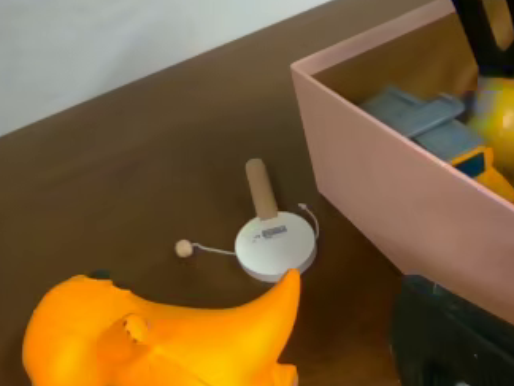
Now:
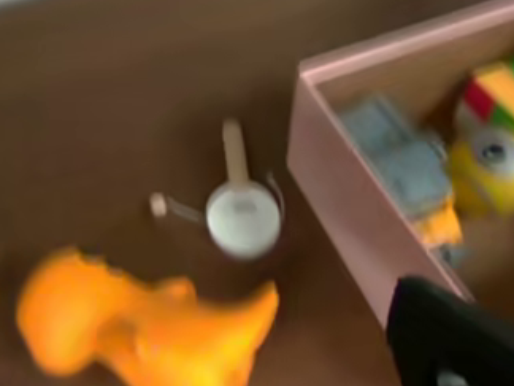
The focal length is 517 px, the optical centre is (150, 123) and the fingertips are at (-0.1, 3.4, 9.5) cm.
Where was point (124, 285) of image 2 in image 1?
[128, 298]
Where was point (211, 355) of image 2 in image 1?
[228, 348]
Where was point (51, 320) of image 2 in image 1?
[53, 343]
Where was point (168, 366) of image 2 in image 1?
[178, 362]
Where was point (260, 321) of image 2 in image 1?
[283, 308]
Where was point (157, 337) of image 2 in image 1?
[163, 335]
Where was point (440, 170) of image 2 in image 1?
[465, 124]
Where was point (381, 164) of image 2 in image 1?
[402, 130]
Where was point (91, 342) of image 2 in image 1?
[95, 356]
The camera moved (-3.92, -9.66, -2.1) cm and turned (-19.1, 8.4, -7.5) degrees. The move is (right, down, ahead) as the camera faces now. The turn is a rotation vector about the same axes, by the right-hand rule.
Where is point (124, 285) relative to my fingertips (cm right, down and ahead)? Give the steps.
In image 1: (128, 298)
Lens distortion: small
Corrected for the turn = (128, 298) rotated by (19.1, -8.4, 7.5) degrees = (43, 112)
Parallax in y = 112 - 285 = -173 px
Pixels from centre = 112 - 123 = -11 px
Depth = (focal length * move down - pixels from centre * move ahead) / parallax = (517 * (-9.66) - (-11) * (-2.1)) / (-173) = (-4994.22 - 23.1) / (-173) = -5017.32 / (-173) = 29.0 cm
Right of the camera = (x - centre x) * depth / focal length = (124 - 150) * 29.0 / 517 = -1.5 cm
Down from the camera = (y - centre y) * depth / focal length = (285 - 123) * 29.0 / 517 = 9.1 cm
From the fingertips = (right, down, depth) - fingertips = (-1.5, 9.1, 29.0) - (-0.1, 3.4, 9.5) = (-1.4, 5.7, 19.5) cm
Between the fingers? no
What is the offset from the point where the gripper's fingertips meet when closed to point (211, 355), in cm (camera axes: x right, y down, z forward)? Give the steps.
In image 1: (228, 348)
Lens distortion: small
Corrected for the turn = (228, 348) rotated by (19.1, -8.4, 7.5) degrees = (131, 165)
Parallax in y = 165 - 355 = -190 px
Pixels from centre = 165 - 123 = 42 px
Depth = (focal length * move down - pixels from centre * move ahead) / parallax = (517 * (-9.66) - 42 * (-2.1)) / (-190) = (-4994.22 - (-88.2)) / (-190) = -4906.02 / (-190) = 25.8 cm
Right of the camera = (x - centre x) * depth / focal length = (211 - 150) * 25.8 / 517 = 3.0 cm
Down from the camera = (y - centre y) * depth / focal length = (355 - 123) * 25.8 / 517 = 11.6 cm
From the fingertips = (right, down, depth) - fingertips = (3.0, 11.6, 25.8) - (-0.1, 3.4, 9.5) = (3.1, 8.2, 16.3) cm
Between the fingers? no
